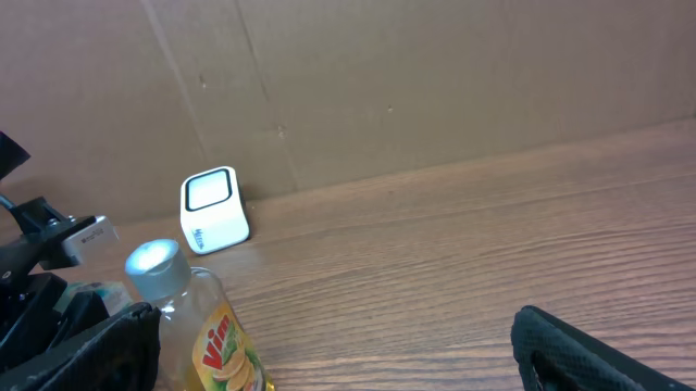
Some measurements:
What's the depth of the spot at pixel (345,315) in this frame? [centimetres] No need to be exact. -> The depth is 35 centimetres.
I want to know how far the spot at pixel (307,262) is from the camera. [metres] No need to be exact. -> 0.45 metres from the camera.
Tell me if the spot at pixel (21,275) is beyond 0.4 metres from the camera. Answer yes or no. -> no
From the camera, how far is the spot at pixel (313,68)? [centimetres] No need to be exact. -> Depth: 56 centimetres.
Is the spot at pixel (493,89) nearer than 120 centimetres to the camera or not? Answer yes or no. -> yes
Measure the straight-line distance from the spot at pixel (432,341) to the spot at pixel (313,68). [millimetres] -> 435 millimetres or so.
